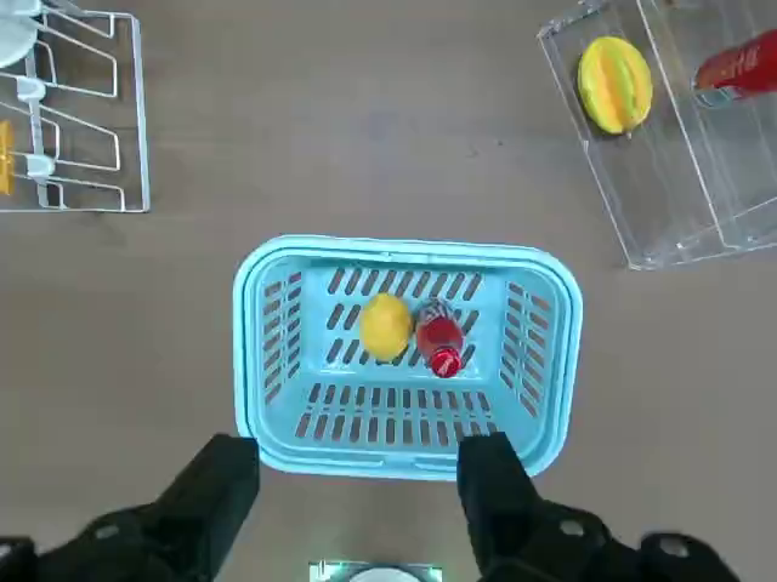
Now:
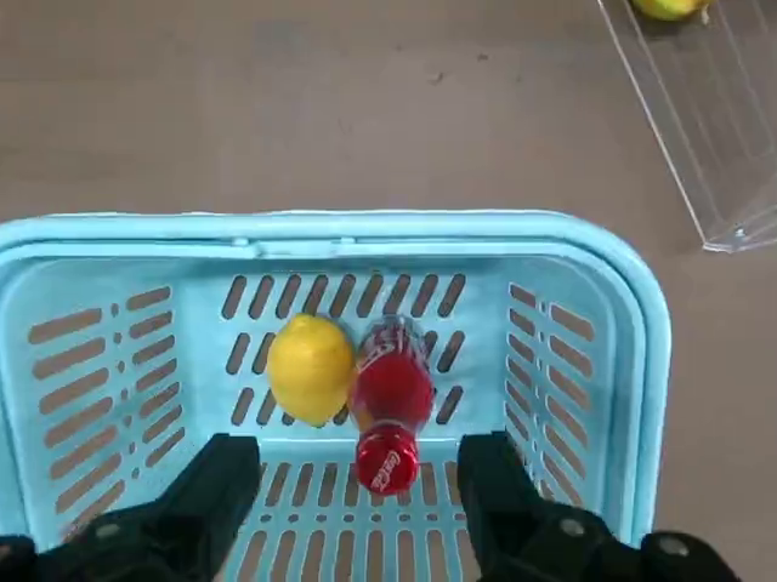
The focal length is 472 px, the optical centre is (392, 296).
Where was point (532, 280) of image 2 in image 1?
[521, 280]
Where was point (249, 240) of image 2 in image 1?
[389, 253]
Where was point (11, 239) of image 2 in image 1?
[277, 247]
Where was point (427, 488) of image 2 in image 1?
[452, 401]
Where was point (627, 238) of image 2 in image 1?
[582, 258]
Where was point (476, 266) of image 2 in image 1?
[489, 270]
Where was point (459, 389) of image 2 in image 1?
[473, 346]
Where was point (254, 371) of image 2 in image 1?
[344, 328]
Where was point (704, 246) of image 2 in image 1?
[629, 266]
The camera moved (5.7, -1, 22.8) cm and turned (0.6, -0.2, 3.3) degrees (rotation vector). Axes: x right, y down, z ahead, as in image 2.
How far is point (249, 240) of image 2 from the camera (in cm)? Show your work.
Match in image 1: (389, 253)
Lens distortion: small
With the camera's turn undone = (389, 253) rotated by (-0.6, 0.2, -3.3) degrees = (388, 258)
Shift in x = 388 − 249 = 139 px
Pixels from centre = 388 − 392 = -4 px
Depth = (focal length × move right − pixels from centre × move ahead) ÷ shift = (472 × 5.7 − (-4) × 22.8) ÷ 139 = (2690.4 − (-91.2)) ÷ 139 = 2781.6 ÷ 139 = 20.0 cm
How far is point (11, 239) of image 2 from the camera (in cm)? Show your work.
Match in image 1: (277, 247)
Lens distortion: small
With the camera's turn undone = (277, 247) rotated by (-0.6, 0.2, -3.3) degrees = (276, 259)
Shift in x = 276 − 11 = 265 px
Pixels from centre = 276 − 392 = -116 px
Depth = (focal length × move right − pixels from centre × move ahead) ÷ shift = (472 × 5.7 − (-116) × 22.8) ÷ 265 = (2690.4 − (-2644.8)) ÷ 265 = 5335.2 ÷ 265 = 20.1 cm
